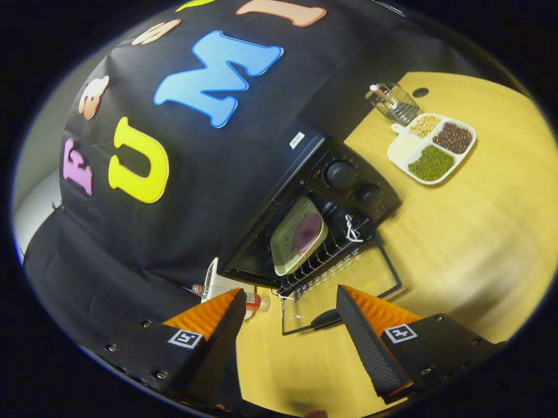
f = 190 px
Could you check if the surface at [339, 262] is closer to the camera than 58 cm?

Yes

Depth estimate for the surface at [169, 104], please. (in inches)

16.4 in

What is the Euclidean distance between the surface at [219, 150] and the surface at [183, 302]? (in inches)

37.5 in

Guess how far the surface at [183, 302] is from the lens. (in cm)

85.3 cm

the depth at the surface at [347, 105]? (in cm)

44.9 cm

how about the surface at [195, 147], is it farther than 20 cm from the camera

Yes

